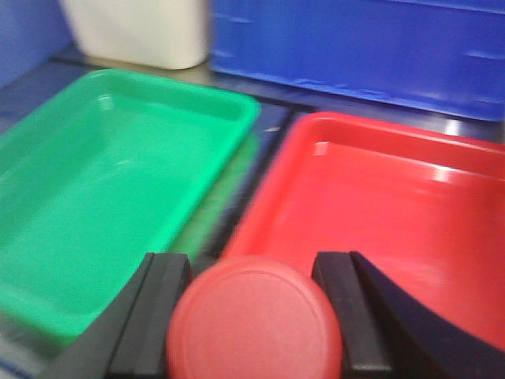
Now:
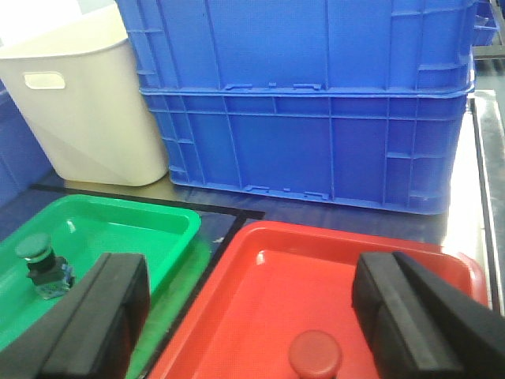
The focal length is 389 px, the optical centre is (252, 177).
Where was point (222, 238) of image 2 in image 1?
[274, 128]
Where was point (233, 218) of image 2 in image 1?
[284, 110]
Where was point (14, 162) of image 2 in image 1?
[34, 27]
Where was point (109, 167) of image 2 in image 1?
[145, 44]
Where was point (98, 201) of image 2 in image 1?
[138, 78]
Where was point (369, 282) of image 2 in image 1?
on the gripper
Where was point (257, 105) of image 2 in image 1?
out of view
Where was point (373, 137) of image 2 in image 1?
[456, 32]
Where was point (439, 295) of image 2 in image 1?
on the gripper
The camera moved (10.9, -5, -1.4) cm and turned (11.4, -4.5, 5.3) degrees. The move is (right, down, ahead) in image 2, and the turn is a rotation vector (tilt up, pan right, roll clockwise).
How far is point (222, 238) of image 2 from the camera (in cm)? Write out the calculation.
Same point in image 1: (274, 128)
Lens distortion: small
Without the rotation = (274, 128) rotated by (-11.4, 4.5, -5.3) degrees = (304, 202)
Shift in x = 304 - 222 = 82 px
Pixels from centre = 304 - 252 = 52 px
Depth = (focal length × move right - pixels from centre × move ahead) / shift = (389 × 10.9 - 52 × (-1.4)) / 82 = (4240.1 - (-72.8)) / 82 = 4312.9 / 82 = 52.6 cm
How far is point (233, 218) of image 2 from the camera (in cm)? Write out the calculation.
Same point in image 1: (284, 110)
Lens distortion: small
Without the rotation = (284, 110) rotated by (-11.4, 4.5, -5.3) degrees = (312, 184)
Shift in x = 312 - 233 = 79 px
Pixels from centre = 312 - 252 = 60 px
Depth = (focal length × move right - pixels from centre × move ahead) / shift = (389 × 10.9 - 60 × (-1.4)) / 79 = (4240.1 - (-84)) / 79 = 4324.1 / 79 = 54.7 cm
